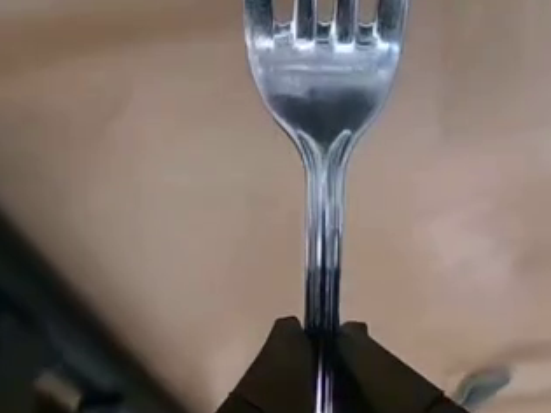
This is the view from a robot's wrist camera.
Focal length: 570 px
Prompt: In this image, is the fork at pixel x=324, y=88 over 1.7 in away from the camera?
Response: Yes.

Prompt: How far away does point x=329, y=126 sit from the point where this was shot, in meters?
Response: 0.093 m.

